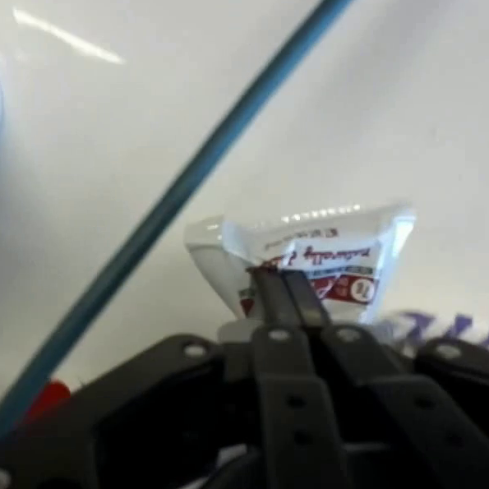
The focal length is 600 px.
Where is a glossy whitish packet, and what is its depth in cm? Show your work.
Location: (339, 243)
Opposite edges: (198, 267), (394, 263)
Size in pixels = sqrt((394 - 198)^2 + (267 - 263)^2) = 196 px
Actual size: about 6.0 cm
Distance = focal length * actual size / size in pixels = 600 * 6.0 / 196 = 18.4 cm
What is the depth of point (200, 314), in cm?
30.8
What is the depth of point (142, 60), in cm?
27.9
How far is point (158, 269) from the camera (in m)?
0.306
